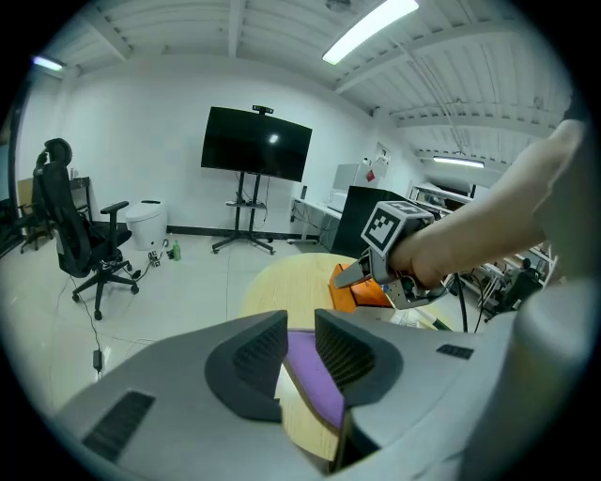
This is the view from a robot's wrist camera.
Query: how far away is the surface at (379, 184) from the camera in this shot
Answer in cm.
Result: Relative to the camera, the surface at (379, 184) sits at a depth of 393.5 cm.
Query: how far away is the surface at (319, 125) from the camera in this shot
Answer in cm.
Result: Relative to the camera, the surface at (319, 125) sits at a depth of 270.8 cm.
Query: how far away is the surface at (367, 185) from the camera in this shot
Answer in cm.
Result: Relative to the camera, the surface at (367, 185) sits at a depth of 289.4 cm.
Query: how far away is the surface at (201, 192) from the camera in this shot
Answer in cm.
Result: Relative to the camera, the surface at (201, 192) sits at a depth of 228.3 cm.
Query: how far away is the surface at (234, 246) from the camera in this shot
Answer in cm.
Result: Relative to the camera, the surface at (234, 246) sits at a depth of 247.1 cm.
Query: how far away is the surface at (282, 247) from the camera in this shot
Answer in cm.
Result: Relative to the camera, the surface at (282, 247) sits at a depth of 302.0 cm.
